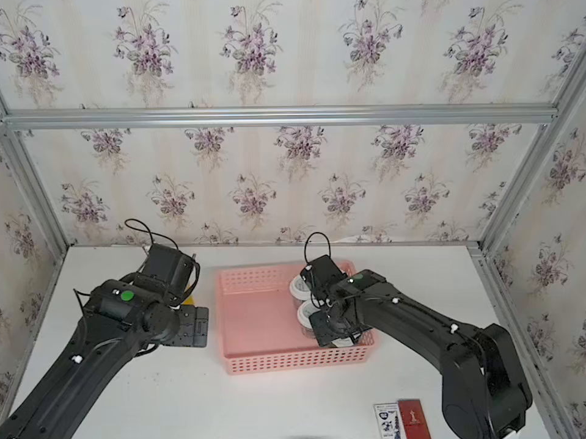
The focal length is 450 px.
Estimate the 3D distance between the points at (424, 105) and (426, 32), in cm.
15.2
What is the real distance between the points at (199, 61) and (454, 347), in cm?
73.6
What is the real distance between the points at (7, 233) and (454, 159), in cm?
107.2
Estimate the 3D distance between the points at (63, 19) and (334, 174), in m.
0.658
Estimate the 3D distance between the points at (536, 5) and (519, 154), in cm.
31.9
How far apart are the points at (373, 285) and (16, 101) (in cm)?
82.9
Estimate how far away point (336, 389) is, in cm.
97.0
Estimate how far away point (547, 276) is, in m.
1.049
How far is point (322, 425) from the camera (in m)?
0.909
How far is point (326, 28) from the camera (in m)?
0.863
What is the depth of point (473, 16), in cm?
85.1
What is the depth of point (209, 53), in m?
0.896
